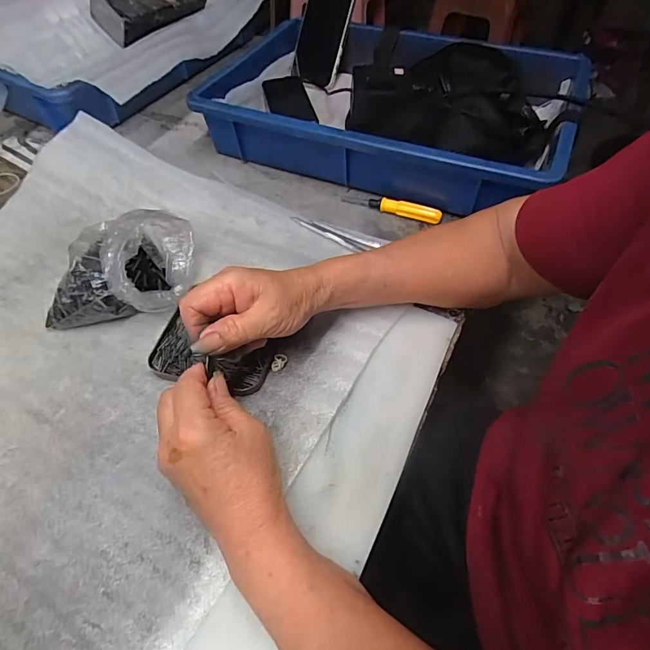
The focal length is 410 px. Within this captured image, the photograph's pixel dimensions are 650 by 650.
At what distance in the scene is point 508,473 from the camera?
0.318 metres

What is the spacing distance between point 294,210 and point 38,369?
30.2cm

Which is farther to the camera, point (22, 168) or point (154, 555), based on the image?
point (22, 168)

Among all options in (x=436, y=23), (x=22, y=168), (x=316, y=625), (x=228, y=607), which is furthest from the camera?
(x=436, y=23)

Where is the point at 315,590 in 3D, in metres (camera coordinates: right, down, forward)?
(-0.005, 0.139, 0.216)

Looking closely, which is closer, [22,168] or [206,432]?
[206,432]

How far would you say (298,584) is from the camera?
0.216m

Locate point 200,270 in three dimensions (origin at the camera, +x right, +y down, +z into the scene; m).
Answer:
(-0.128, -0.056, 0.424)

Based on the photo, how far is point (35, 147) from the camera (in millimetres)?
565

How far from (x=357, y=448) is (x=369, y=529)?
5.6cm

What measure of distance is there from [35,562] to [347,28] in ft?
2.319

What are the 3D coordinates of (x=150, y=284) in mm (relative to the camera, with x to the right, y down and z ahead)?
(-172, -40, 406)

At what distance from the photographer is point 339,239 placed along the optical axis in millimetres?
446

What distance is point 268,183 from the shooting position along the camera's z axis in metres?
0.511

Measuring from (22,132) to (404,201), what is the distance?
1.818 ft

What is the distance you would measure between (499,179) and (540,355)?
82.8 centimetres

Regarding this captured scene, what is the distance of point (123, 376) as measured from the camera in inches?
13.87

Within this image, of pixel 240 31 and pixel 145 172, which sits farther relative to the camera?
pixel 240 31

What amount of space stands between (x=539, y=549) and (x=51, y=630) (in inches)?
11.90

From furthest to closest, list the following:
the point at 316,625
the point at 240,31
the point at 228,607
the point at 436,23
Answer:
the point at 436,23 → the point at 240,31 → the point at 228,607 → the point at 316,625

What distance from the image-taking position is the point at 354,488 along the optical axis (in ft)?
0.955

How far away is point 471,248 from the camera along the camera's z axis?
34.1 centimetres

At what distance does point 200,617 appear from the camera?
0.813 ft
